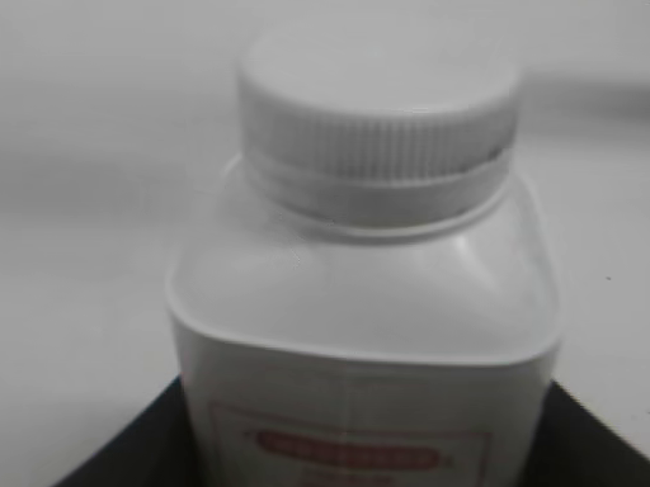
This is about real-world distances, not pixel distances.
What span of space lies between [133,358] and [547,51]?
34.4 cm

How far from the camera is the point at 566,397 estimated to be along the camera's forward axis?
0.331 feet

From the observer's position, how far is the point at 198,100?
34.2cm

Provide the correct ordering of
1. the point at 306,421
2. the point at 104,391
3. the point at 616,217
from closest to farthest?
the point at 306,421 < the point at 104,391 < the point at 616,217

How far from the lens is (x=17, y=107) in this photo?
331mm

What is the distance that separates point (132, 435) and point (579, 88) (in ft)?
1.132

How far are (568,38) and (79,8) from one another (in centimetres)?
35.2

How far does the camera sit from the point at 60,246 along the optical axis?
0.234 m

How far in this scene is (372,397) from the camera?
0.082m

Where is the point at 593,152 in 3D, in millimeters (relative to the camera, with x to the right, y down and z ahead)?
(131, -44, 300)

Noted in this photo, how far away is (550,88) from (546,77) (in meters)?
0.015

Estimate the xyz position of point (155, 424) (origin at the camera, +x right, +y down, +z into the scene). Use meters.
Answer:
(-0.026, 0.027, 0.097)

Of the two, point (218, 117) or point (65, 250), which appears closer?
point (65, 250)

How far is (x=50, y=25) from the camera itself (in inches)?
17.03

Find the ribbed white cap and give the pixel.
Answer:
(377, 103)

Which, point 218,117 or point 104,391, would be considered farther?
point 218,117

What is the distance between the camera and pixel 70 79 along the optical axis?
361mm

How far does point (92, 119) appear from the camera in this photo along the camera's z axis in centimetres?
32.0

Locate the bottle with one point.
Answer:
(367, 364)
